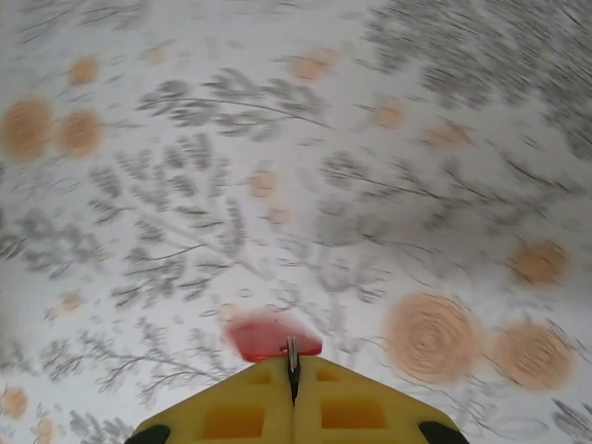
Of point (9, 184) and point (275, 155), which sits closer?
point (275, 155)

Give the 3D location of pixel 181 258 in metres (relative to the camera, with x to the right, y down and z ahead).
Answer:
(-0.060, 0.019, 0.210)

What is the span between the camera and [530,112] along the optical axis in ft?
0.580

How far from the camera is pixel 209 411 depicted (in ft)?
0.227

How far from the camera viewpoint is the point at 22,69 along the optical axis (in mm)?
248

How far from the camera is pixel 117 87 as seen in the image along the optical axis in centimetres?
22.9

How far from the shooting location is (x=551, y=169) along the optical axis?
173 mm

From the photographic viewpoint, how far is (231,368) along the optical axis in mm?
199

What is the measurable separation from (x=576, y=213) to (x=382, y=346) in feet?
0.327

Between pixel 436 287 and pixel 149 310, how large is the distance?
14.6 centimetres

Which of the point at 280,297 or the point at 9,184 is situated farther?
the point at 9,184

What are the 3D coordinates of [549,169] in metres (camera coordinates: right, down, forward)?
(0.109, -0.023, 0.173)

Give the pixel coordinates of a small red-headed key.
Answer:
[272, 337]

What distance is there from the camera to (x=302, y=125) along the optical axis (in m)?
0.201

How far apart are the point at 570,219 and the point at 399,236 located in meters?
0.071

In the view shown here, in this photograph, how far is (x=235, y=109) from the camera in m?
0.210

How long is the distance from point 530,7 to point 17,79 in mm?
289

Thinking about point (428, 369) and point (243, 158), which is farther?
point (243, 158)
